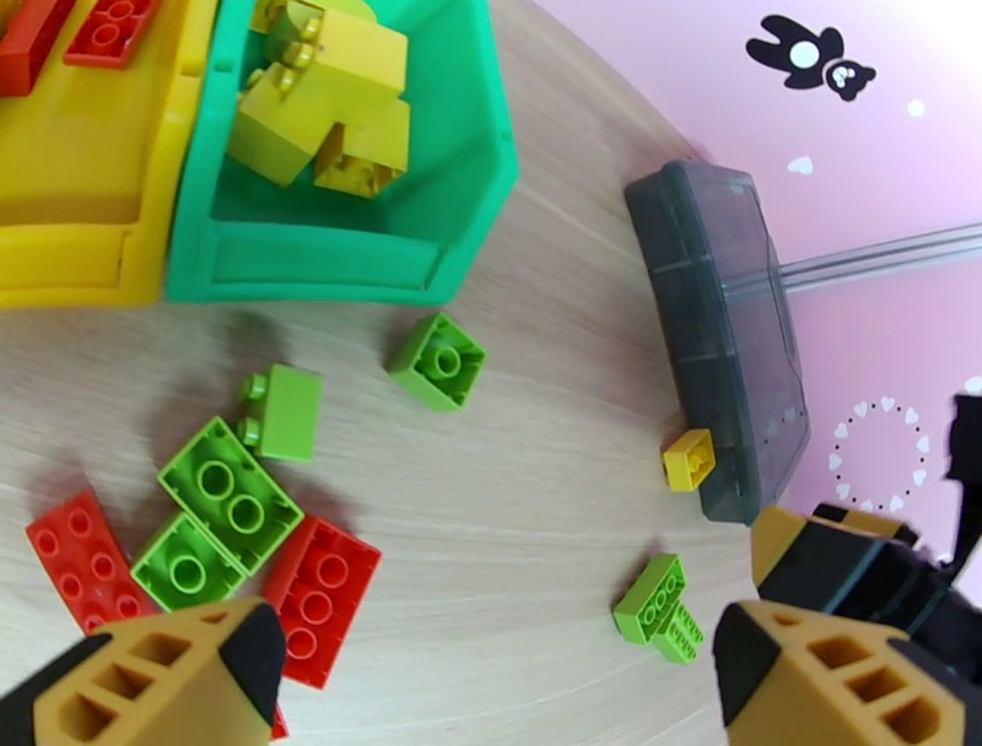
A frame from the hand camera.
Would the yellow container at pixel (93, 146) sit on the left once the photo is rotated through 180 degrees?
No
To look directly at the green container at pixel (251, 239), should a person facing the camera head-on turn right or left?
Right
